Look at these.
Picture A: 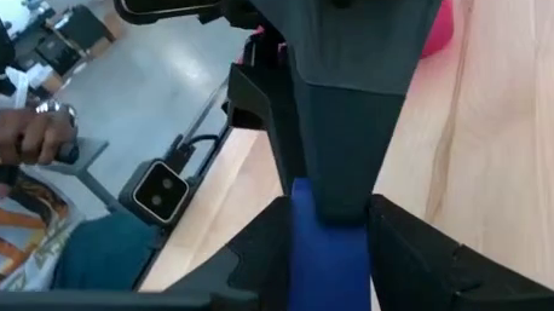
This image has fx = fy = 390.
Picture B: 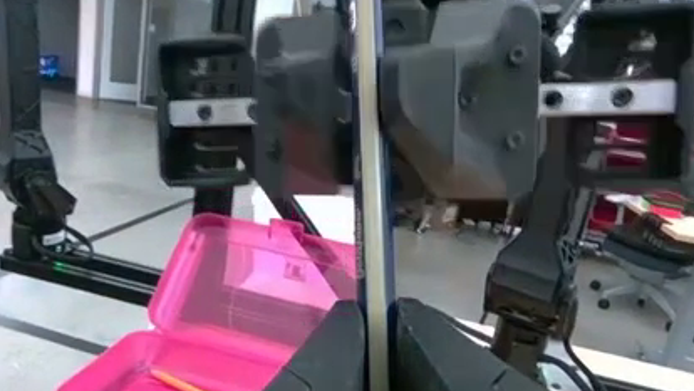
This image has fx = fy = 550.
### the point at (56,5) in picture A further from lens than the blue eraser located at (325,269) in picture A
yep

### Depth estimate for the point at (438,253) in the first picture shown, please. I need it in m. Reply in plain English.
Estimated at 0.070 metres.

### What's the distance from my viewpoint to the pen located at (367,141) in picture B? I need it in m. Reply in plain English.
Depth: 0.114 metres.

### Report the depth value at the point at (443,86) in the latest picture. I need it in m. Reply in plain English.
I'd say 0.129 metres.

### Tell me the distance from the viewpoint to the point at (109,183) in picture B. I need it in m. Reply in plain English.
The depth is 3.804 metres.

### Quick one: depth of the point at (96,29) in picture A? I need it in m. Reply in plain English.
The depth is 4.876 metres.

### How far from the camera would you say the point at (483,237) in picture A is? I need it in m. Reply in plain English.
Roughly 0.199 metres.

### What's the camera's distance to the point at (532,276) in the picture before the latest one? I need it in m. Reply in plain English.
Depth: 0.176 metres.

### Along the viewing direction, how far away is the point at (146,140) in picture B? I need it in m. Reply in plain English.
About 5.043 metres.

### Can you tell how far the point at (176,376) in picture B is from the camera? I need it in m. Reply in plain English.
Depth: 0.500 metres.

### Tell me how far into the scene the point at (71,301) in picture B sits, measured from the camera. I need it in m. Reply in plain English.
Roughly 2.329 metres from the viewpoint.

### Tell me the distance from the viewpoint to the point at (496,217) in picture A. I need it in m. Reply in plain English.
The depth is 0.203 metres.

